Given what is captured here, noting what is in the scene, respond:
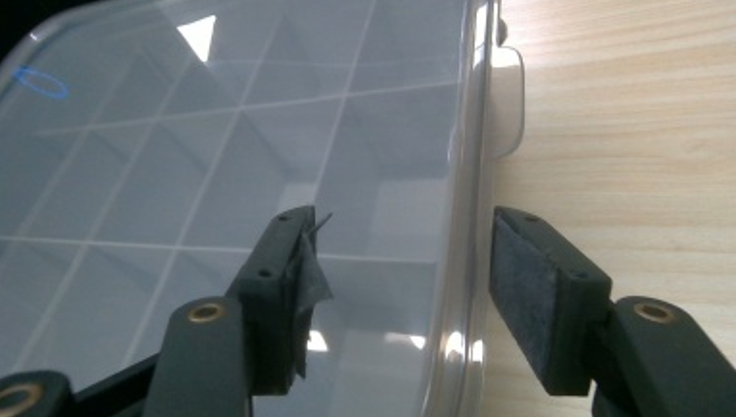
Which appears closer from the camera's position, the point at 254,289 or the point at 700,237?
the point at 254,289

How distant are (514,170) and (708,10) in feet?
0.425

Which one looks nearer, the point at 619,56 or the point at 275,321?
the point at 275,321

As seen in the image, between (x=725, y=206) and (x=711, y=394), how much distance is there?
0.151m

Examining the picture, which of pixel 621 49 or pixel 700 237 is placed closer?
pixel 700 237

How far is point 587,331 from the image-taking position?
74mm

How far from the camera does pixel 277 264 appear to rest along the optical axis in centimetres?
7.9

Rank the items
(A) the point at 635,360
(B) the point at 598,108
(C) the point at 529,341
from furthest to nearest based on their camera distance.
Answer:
(B) the point at 598,108 → (C) the point at 529,341 → (A) the point at 635,360

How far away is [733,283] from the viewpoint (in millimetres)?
153

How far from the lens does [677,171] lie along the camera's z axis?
0.179 metres

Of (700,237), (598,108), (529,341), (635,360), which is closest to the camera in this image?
(635,360)

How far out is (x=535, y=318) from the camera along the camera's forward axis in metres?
0.083

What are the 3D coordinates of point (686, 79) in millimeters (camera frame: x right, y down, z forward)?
(152, -61, 199)

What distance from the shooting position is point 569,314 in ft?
0.243

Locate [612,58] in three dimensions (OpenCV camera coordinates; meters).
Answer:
(0.128, -0.079, 0.220)

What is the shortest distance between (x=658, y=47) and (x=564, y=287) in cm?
20.4

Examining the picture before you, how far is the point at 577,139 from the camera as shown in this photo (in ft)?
0.668

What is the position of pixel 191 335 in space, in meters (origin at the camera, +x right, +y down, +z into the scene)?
(-0.027, 0.020, 0.064)

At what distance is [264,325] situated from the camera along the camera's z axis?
75 mm

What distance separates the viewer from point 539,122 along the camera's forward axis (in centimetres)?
21.6

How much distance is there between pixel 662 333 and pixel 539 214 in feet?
0.437

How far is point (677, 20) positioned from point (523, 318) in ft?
0.717

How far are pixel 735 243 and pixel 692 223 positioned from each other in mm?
14
